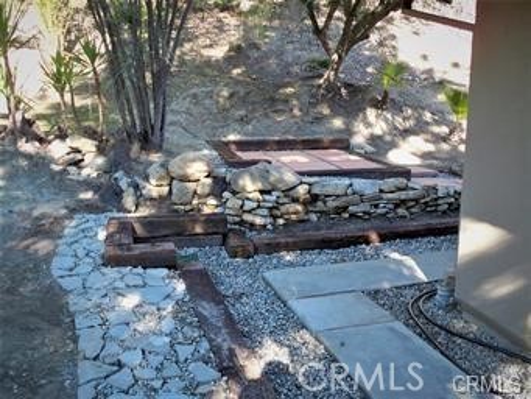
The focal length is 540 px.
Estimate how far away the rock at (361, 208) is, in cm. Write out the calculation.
Endpoints: (347, 209), (371, 206)
Real size: about 28.9 cm
Size in pixels = sqrt((371 - 347)^2 + (209 - 206)^2) = 24 px
Distance = focal length * real size / size in pixels = 540 * 28.9 / 24 = 650.2 cm
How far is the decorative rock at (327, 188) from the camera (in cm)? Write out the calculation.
Endpoints: (310, 187), (348, 187)
Real size: about 38.1 cm
Size in pixels = 348 - 310 = 38 px
Distance = focal length * real size / size in pixels = 540 * 38.1 / 38 = 541.4 cm
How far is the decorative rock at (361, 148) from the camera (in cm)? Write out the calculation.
Endpoints: (350, 148), (376, 150)
Real size: about 34.4 cm
Size in pixels = sqrt((376 - 350)^2 + (150 - 148)^2) = 26 px
Distance = focal length * real size / size in pixels = 540 * 34.4 / 26 = 714.5 cm
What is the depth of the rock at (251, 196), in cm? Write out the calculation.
Endpoints: (236, 195), (262, 198)
Real size: about 30.4 cm
Size in pixels = sqrt((262 - 236)^2 + (198 - 195)^2) = 26 px
Distance = focal length * real size / size in pixels = 540 * 30.4 / 26 = 631.4 cm
